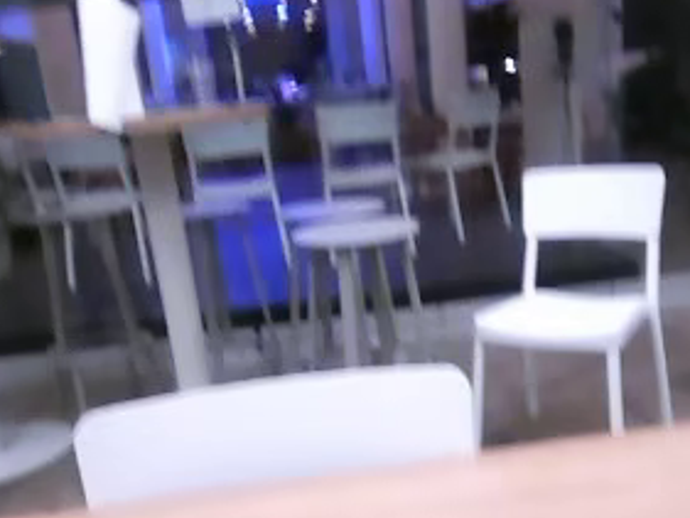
pixel [209, 448] vs pixel [239, 67] nearer camera: Pixel [209, 448].
pixel [96, 391] vs pixel [683, 74] nearer camera: Pixel [96, 391].
spatial distance pixel [239, 67] to pixel [163, 15]: 1.0ft.
viewer distance to pixel [60, 20]: 10.4ft.
pixel [386, 148] distance to camera: 11.3ft.
